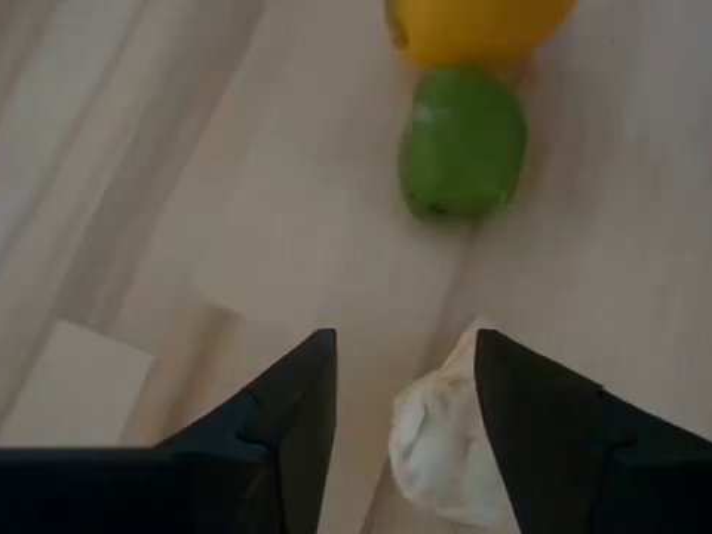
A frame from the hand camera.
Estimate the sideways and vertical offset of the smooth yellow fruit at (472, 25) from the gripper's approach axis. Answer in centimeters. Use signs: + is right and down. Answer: +2.4, -7.8
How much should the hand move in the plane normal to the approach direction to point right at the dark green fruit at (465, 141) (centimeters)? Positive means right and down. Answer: +2.0, -4.2
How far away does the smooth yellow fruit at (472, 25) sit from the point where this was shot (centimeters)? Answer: 15.7
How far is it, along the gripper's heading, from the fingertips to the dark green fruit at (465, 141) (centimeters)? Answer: 6.1
